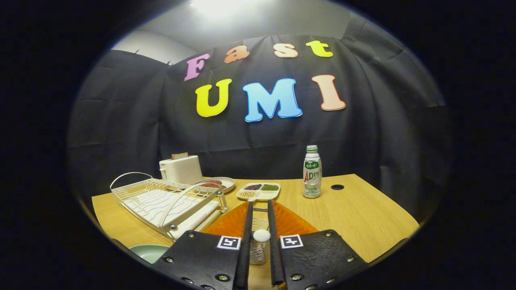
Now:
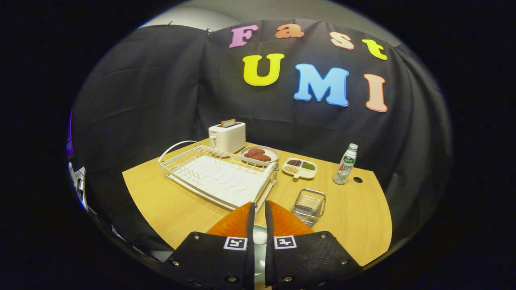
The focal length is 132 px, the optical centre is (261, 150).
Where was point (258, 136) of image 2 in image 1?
[217, 169]
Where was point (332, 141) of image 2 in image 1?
[297, 157]
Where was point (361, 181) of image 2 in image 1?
[342, 187]
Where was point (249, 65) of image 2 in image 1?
[201, 97]
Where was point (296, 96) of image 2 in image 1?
[247, 118]
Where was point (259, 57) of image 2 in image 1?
[210, 86]
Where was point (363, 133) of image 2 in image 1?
[328, 137]
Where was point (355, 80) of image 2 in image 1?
[304, 86]
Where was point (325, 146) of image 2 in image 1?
[291, 164]
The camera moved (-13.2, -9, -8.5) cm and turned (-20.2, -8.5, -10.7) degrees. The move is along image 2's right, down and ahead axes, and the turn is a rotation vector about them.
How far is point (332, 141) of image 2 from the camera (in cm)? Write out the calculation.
Match in image 1: (297, 157)
Lens distortion: too large to triangulate
Estimated depth: about 75.1 cm
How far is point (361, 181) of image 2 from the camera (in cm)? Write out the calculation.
Match in image 1: (342, 187)
Lens distortion: too large to triangulate
Estimated depth: about 48.4 cm
